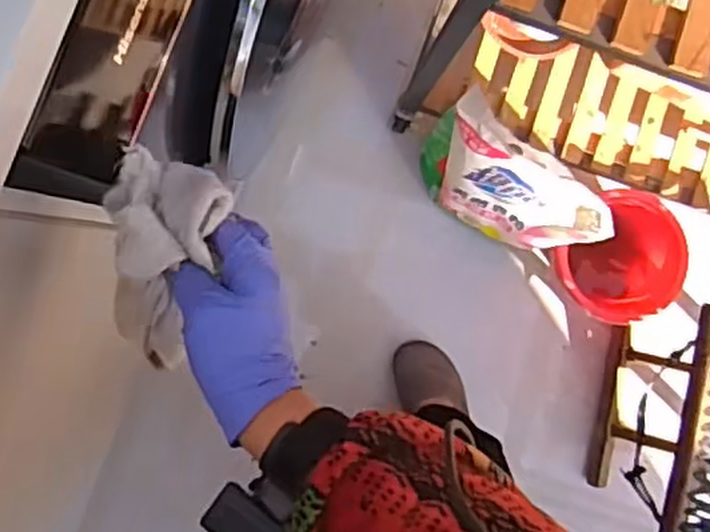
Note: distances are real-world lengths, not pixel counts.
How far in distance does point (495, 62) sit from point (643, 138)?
0.811 feet

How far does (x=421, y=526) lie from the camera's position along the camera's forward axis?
42.0 centimetres

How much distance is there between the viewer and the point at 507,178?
3.427 ft

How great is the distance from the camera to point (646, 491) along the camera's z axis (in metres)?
1.129

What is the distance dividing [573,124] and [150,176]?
2.584ft

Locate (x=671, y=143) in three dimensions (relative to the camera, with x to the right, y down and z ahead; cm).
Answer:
(47.0, -18.2, 116.0)

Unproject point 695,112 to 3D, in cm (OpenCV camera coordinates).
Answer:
(50.1, -22.5, 114.3)

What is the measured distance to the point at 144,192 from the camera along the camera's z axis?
523 mm

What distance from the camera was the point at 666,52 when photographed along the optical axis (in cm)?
66.0

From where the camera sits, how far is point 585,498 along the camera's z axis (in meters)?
1.295

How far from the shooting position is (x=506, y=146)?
95.8cm

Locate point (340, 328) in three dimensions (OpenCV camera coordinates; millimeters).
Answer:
(-23, 107, 1441)

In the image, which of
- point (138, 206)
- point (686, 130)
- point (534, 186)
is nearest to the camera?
point (138, 206)

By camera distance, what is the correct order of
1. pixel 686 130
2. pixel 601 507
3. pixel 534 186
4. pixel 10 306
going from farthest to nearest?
pixel 601 507
pixel 686 130
pixel 534 186
pixel 10 306

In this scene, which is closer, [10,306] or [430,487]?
[430,487]

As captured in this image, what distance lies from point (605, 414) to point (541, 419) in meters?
0.101

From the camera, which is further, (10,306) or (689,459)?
(689,459)

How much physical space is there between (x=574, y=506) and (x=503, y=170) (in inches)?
23.25

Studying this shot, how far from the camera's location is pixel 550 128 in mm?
1148

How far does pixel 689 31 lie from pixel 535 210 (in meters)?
0.443

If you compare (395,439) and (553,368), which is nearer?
(395,439)

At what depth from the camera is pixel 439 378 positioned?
1251mm

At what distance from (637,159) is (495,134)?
0.324m
